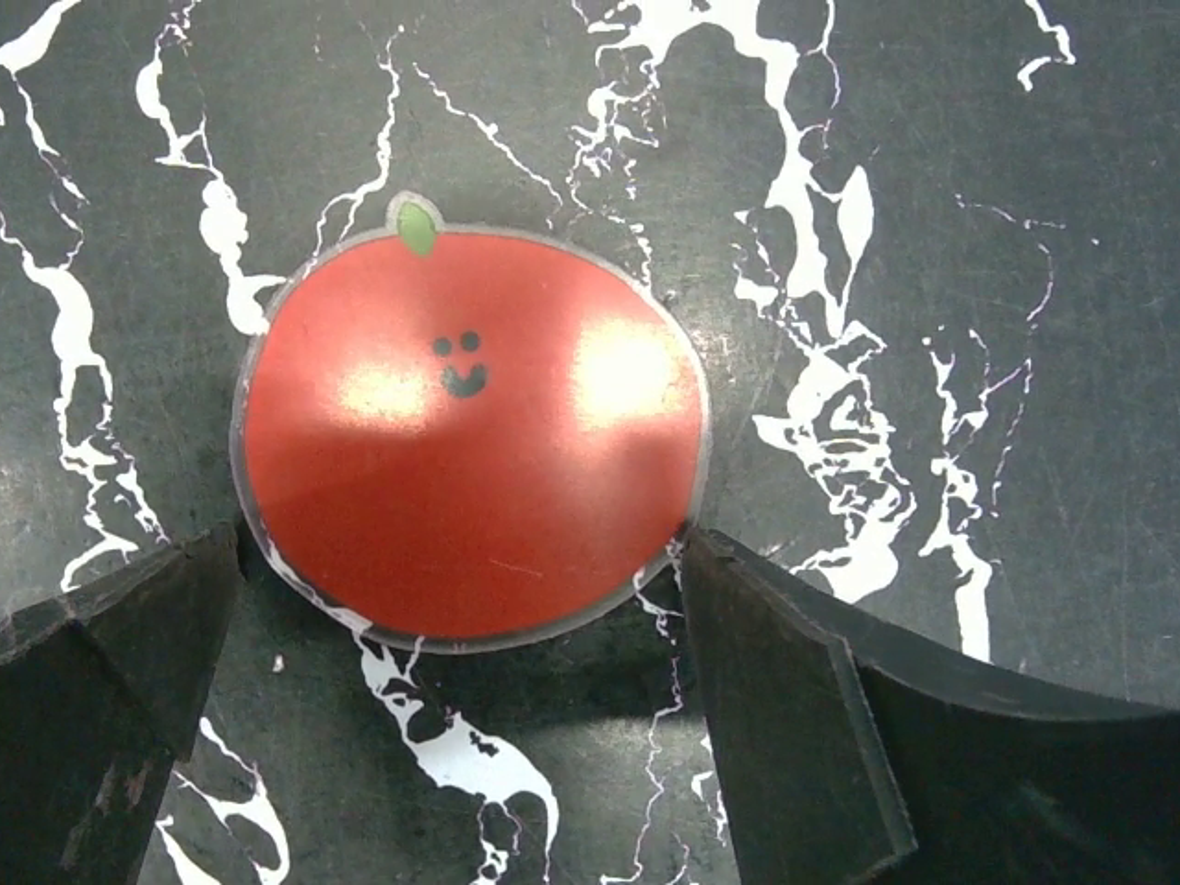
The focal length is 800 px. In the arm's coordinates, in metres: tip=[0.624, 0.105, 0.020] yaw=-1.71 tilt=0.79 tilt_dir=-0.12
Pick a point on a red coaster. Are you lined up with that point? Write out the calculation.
Red coaster: pixel (472, 419)
Going straight down, the gripper lands at: (451, 545)
Gap right in the picture ~ 0.005 m
Gap up in the picture ~ 0.023 m
Picture right, in the arm's axes = (cos(yaw), sin(yaw)) = (cos(-1.71), sin(-1.71)) = (-0.139, -0.990)
Picture up, in the arm's axes = (-sin(yaw), cos(yaw)) = (0.990, -0.139)
Move = gap right * picture right + gap up * picture up = 0.005 * (-0.139, -0.990) + 0.023 * (0.990, -0.139) = (0.022, -0.008) m
Target = tip + move = (0.624, 0.105) + (0.022, -0.008) = (0.646, 0.097) m
Length of the move = sqrt(0.022**2 + (-0.008)**2) = 0.023 m
Lined up (within 0.02 m)? 0.023 >= 0.02, so no
